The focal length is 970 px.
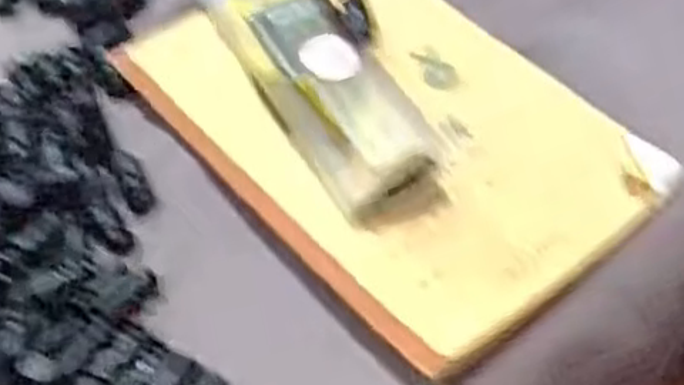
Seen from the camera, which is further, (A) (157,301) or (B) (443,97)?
(B) (443,97)

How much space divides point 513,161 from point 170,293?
15.1cm

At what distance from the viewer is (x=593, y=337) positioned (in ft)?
1.311

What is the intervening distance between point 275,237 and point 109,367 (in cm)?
8.3

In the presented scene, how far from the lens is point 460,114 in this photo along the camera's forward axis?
1.395 feet

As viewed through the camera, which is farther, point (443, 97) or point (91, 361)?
point (443, 97)

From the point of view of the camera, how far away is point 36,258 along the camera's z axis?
1.212ft

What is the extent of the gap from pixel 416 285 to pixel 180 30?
0.567ft

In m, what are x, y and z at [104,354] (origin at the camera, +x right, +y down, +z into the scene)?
(-0.086, 0.059, 0.352)

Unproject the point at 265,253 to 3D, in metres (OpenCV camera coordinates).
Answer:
(-0.031, 0.024, 0.392)

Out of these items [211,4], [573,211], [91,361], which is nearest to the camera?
[91,361]

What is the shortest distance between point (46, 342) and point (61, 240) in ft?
0.151

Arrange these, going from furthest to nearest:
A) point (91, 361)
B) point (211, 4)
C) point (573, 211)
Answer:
point (211, 4) → point (573, 211) → point (91, 361)

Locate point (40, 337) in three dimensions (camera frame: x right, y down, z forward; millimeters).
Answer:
(-109, 52, 349)

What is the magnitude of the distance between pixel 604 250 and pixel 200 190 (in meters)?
0.166

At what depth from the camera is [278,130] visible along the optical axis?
419mm

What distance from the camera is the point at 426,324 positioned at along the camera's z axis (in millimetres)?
359

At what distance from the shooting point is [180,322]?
373 mm

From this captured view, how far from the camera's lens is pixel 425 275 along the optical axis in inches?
14.80

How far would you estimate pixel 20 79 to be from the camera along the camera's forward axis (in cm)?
43.5

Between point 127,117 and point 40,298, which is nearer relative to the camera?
point 40,298

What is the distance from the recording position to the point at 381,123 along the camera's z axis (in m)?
0.390

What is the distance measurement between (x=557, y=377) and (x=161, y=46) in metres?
0.227
